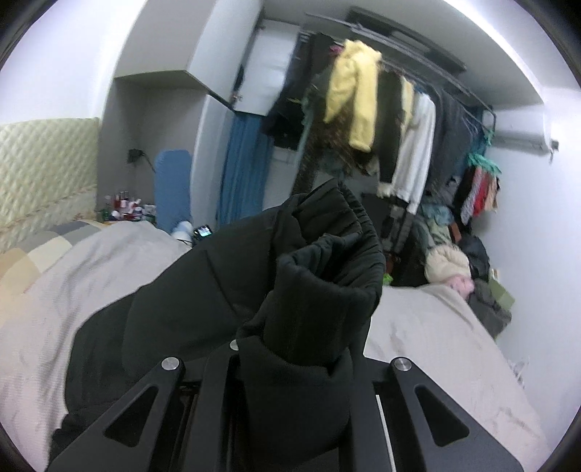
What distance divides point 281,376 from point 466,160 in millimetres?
2158

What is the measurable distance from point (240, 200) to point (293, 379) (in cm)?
210.1

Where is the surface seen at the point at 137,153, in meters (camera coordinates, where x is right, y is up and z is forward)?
(-0.940, 0.581, 1.105)

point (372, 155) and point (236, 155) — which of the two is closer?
point (372, 155)

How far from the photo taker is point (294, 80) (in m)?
1.078

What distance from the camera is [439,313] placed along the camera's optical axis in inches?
29.85

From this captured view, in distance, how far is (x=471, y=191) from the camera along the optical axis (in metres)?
1.301

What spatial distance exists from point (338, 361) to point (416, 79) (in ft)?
5.606

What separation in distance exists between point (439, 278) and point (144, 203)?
89.77 inches

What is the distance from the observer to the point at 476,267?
135.7cm

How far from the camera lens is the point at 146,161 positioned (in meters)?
1.172

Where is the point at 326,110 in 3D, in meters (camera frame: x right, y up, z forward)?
(0.220, 0.725, 1.046)

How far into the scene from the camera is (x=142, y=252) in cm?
70.6

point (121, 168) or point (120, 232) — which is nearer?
point (120, 232)

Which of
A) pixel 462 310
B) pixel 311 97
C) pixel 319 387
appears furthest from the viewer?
pixel 311 97

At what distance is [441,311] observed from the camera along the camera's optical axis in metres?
0.778

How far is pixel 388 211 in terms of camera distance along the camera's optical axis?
171.7 cm

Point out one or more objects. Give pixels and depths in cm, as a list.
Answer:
- yellow fleece [352,91]: 92.1 cm
